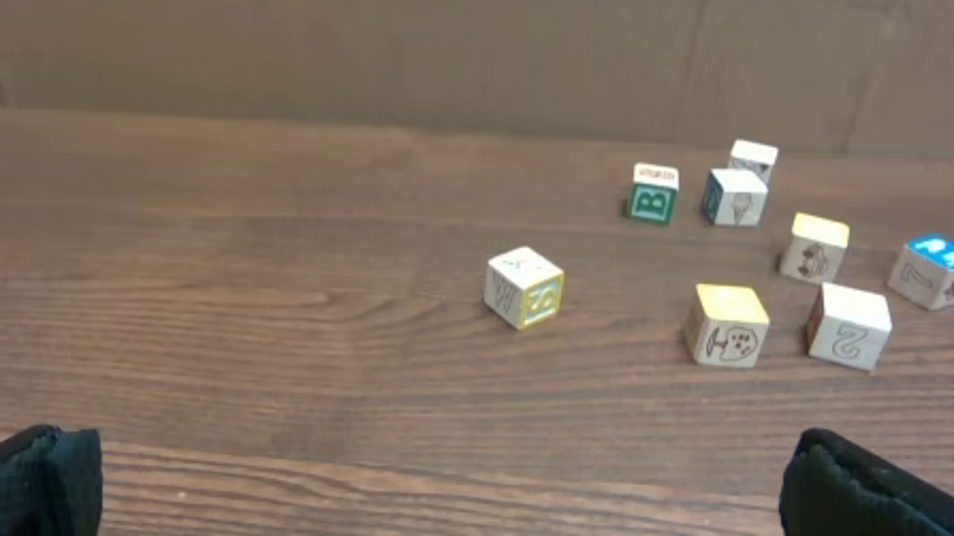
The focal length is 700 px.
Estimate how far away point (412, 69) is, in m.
0.617
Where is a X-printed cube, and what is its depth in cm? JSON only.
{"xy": [935, 270], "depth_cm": 39.8}
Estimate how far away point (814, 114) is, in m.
0.587
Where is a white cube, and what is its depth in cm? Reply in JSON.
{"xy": [850, 314], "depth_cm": 35.2}
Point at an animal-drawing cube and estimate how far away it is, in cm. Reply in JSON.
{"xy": [726, 319], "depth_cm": 34.8}
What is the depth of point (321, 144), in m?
0.593
